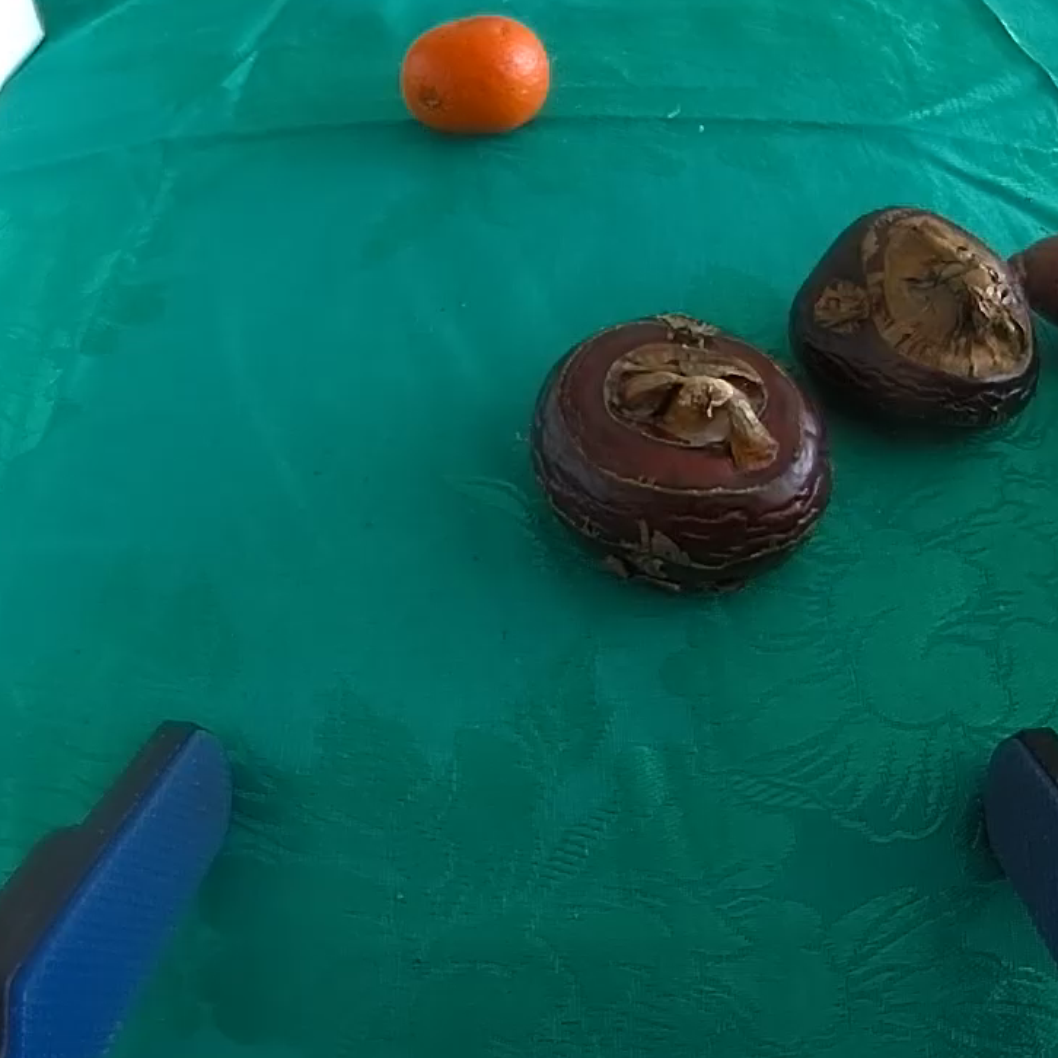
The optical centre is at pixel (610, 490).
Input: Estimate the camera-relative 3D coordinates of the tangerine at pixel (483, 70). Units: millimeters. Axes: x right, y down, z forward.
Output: (-27, -89, 182)
